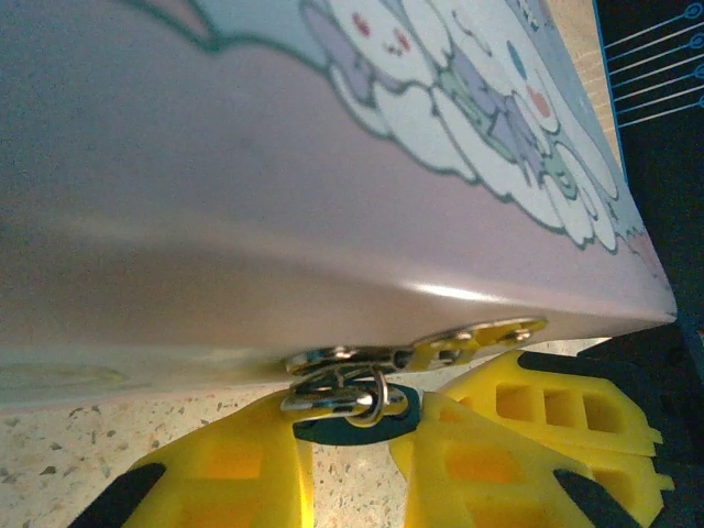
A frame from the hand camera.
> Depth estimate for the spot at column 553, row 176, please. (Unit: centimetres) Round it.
The spot at column 553, row 176 lies at roughly 8 centimetres from the camera.
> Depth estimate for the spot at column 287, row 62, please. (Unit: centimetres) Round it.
The spot at column 287, row 62 lies at roughly 4 centimetres from the camera.
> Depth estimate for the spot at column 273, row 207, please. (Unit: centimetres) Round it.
The spot at column 273, row 207 lies at roughly 3 centimetres from the camera.
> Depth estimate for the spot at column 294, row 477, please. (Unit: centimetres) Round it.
The spot at column 294, row 477 lies at roughly 6 centimetres from the camera.
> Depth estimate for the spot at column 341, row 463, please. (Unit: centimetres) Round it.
The spot at column 341, row 463 lies at roughly 16 centimetres from the camera.
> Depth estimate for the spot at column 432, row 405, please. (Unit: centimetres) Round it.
The spot at column 432, row 405 lies at roughly 8 centimetres from the camera.
